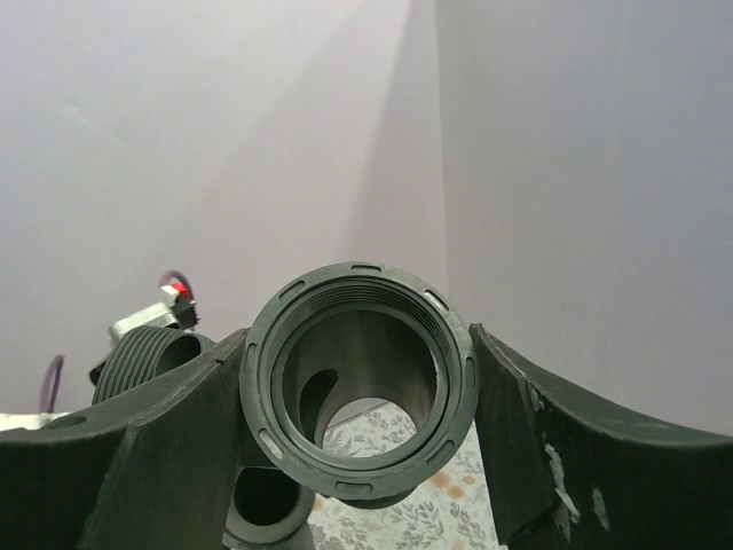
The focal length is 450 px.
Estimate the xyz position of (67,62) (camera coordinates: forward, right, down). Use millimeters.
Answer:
(642, -433, -314)

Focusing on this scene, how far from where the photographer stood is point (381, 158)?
0.925 m

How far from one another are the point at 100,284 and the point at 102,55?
35.8cm

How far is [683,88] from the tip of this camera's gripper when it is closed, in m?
0.628

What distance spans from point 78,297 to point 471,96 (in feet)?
2.615

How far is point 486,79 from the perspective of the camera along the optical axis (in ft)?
2.724

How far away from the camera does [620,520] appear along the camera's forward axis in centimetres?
6.2

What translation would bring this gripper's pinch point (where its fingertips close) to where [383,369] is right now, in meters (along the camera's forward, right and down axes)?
(0.027, 0.008, 0.016)

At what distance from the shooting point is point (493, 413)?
0.118 meters

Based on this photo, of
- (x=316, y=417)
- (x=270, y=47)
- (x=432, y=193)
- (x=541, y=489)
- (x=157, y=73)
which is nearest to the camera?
(x=541, y=489)

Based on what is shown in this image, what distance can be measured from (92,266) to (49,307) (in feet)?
0.308

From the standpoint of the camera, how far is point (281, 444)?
0.120 metres

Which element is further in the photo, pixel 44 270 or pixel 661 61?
pixel 44 270

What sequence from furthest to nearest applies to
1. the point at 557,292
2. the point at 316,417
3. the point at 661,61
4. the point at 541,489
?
the point at 557,292, the point at 661,61, the point at 316,417, the point at 541,489

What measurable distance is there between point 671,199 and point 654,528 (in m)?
0.684

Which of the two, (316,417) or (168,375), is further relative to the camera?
(316,417)

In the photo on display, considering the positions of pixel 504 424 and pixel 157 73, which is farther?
pixel 157 73

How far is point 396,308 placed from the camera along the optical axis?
0.151 meters

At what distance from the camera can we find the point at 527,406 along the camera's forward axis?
93 mm

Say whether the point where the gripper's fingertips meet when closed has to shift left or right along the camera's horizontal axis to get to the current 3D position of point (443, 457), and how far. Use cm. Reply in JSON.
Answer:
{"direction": "right", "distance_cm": 2.2}

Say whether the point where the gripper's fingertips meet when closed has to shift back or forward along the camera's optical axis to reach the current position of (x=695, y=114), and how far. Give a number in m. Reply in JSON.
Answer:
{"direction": "forward", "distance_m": 0.406}

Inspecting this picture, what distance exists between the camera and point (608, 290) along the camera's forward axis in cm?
73.3

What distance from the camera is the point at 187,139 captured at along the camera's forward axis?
29.37 inches

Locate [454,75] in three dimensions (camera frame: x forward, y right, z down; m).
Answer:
(0.897, 0.175, -0.410)

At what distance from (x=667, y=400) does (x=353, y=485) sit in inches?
29.76

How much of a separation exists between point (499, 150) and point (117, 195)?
678 mm

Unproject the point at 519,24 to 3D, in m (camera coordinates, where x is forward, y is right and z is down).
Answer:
(0.736, 0.252, -0.422)
